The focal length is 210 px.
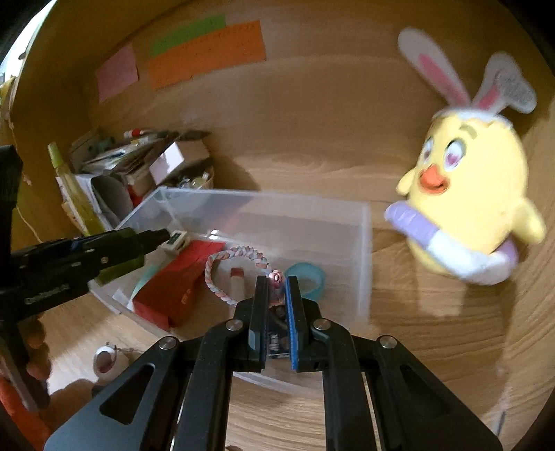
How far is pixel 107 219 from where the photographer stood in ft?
0.852

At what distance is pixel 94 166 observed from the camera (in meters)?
0.249

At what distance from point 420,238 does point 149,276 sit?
28.3 cm

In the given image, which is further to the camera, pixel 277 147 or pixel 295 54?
pixel 277 147

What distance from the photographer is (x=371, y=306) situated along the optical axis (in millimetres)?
182

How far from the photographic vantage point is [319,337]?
0.237ft

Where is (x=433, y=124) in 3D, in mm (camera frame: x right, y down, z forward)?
(170, -113, 160)

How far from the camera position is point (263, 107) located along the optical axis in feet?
0.855

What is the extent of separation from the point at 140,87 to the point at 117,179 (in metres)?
0.180

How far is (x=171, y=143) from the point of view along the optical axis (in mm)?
267

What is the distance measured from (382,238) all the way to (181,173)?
11.88 inches

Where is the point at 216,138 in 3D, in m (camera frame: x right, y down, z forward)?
(-0.090, -0.146, 0.311)

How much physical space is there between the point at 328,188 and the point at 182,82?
0.944 feet

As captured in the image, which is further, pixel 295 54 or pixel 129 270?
pixel 295 54

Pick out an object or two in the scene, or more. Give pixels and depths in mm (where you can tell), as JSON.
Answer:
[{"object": "blue tape ring", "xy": [308, 277]}, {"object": "small tape roll", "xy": [105, 361]}, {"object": "red packet", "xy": [173, 288], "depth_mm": 196}, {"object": "box", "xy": [364, 243], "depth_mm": 150}]

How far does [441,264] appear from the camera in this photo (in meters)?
0.133

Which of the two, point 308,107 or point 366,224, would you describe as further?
point 308,107

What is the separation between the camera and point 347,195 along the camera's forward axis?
0.311 metres
